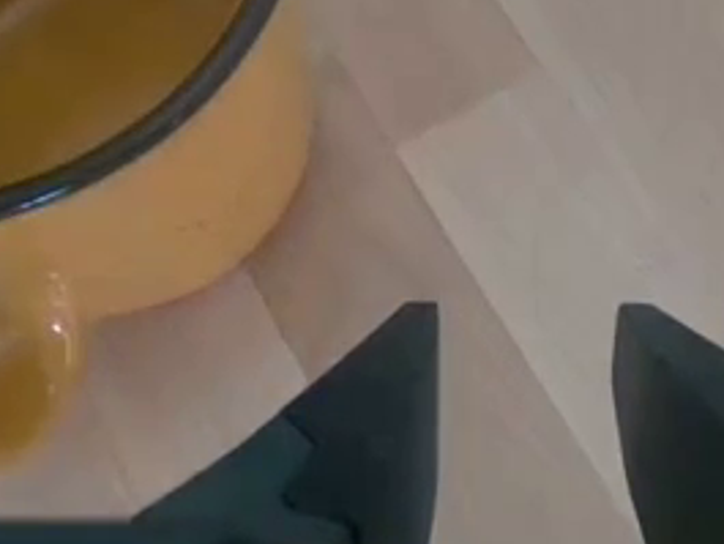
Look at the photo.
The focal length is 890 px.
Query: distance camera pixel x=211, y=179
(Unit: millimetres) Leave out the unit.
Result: 170
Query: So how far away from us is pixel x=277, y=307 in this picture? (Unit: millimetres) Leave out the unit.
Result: 219
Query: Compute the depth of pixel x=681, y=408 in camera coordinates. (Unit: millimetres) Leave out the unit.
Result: 80
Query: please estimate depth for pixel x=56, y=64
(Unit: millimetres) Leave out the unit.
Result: 232
